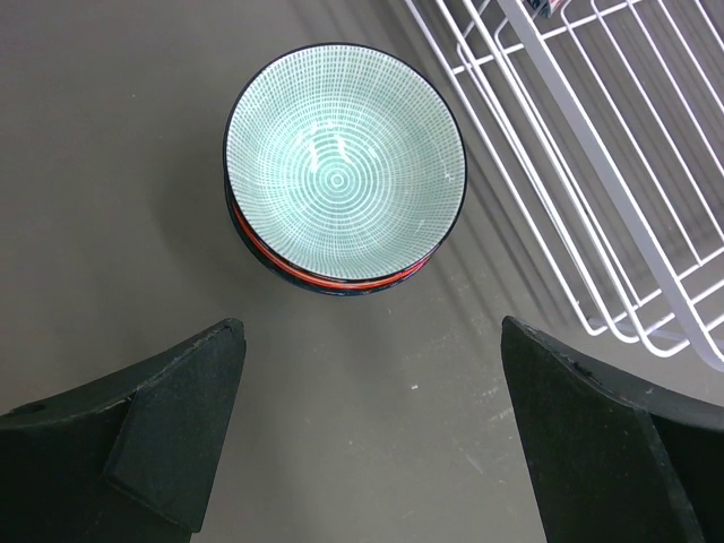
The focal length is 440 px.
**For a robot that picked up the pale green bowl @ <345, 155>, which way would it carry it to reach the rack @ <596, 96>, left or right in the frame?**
Right

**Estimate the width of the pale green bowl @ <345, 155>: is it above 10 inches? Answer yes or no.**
No

